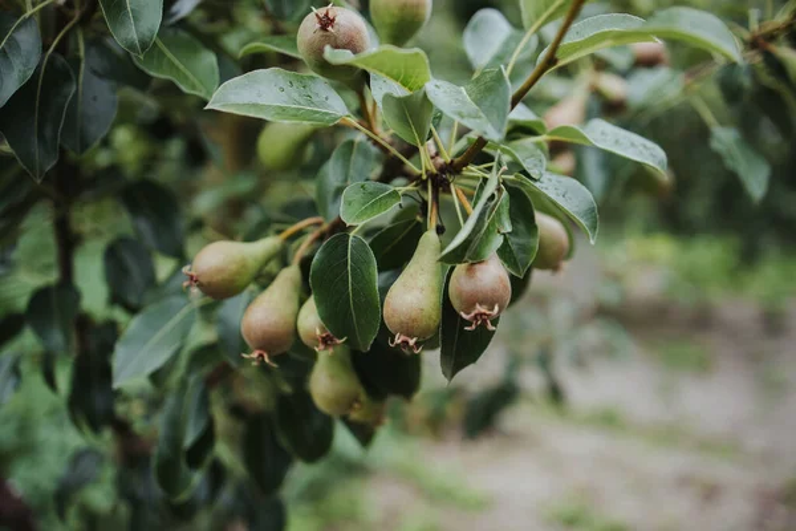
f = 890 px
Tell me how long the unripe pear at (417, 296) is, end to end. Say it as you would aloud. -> Five centimetres
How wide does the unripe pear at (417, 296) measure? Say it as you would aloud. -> Two centimetres
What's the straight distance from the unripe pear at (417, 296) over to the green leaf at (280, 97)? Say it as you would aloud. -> Eleven centimetres
